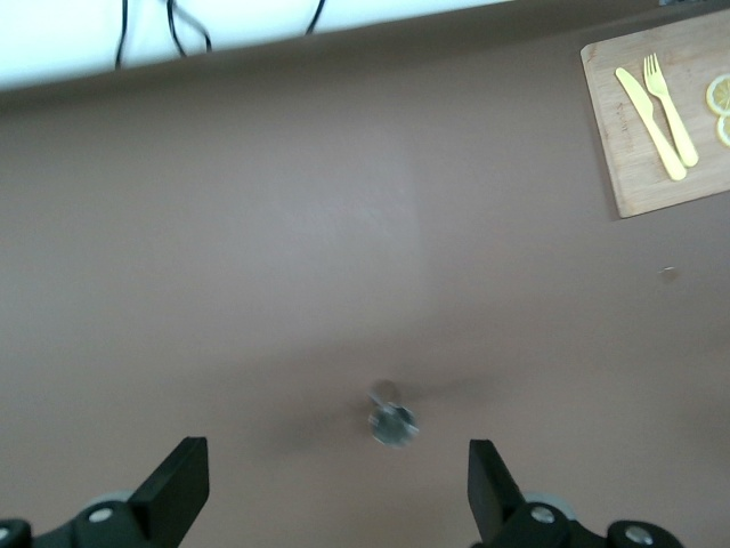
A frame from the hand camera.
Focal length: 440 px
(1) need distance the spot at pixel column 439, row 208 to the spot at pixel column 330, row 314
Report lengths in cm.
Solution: My estimate is 20.4 cm.
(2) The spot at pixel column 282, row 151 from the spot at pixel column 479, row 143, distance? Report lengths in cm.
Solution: approx 26.2 cm
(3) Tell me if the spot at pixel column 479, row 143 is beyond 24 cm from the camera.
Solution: yes
